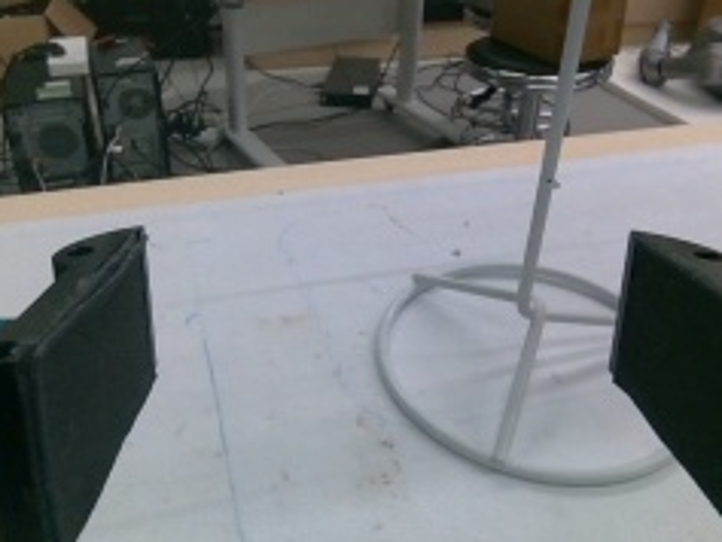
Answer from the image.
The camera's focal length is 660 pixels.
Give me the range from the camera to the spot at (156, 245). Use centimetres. Looks like 37.0 cm.
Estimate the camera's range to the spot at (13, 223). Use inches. About 15.3 in from the camera.
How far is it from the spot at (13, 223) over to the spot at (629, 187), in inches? Straight line: 15.5 in.
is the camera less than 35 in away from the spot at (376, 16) nope
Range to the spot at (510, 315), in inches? 13.1 in.
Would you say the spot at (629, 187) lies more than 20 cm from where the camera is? yep
